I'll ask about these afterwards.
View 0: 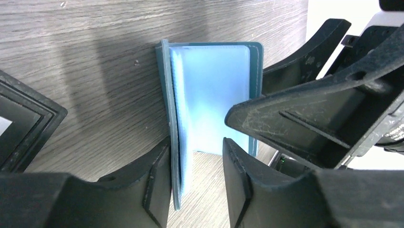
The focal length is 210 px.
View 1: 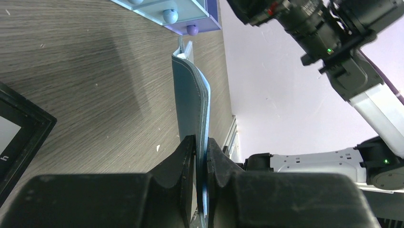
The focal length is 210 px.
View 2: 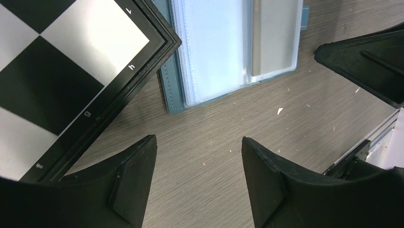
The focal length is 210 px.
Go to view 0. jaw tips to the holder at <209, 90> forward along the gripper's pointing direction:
2.8 cm
